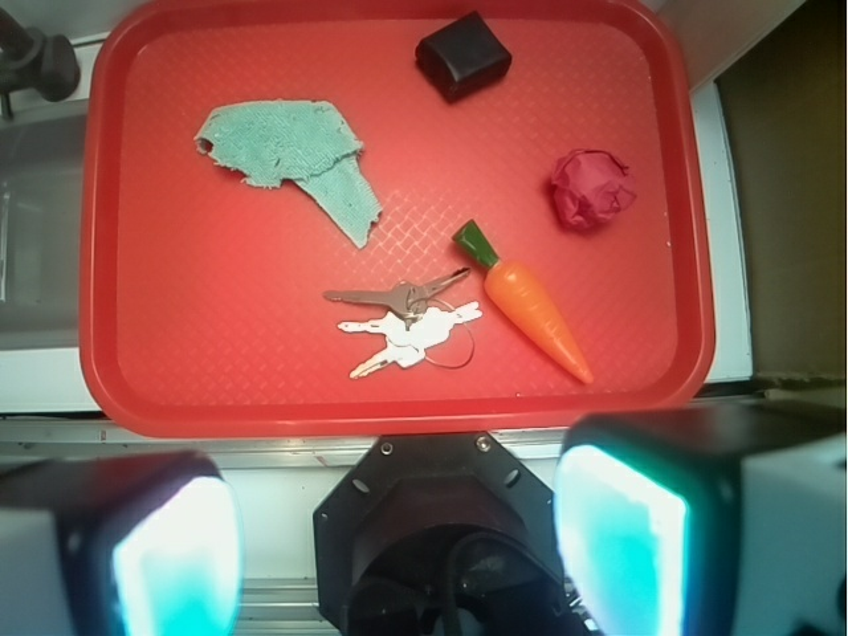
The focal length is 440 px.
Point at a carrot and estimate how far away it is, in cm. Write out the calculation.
Pixel: (513, 288)
Endpoints: (457, 232), (586, 362)
Size in the image = sqrt((586 - 457)**2 + (362 - 232)**2) = 183 px
True size ~ 11.3 cm
Distance from the camera = focal length * true size / size in the image = 440 * 11.3 / 183 = 27.2 cm
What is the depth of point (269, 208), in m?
0.284
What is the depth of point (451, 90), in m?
0.278
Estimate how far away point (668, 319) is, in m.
0.286
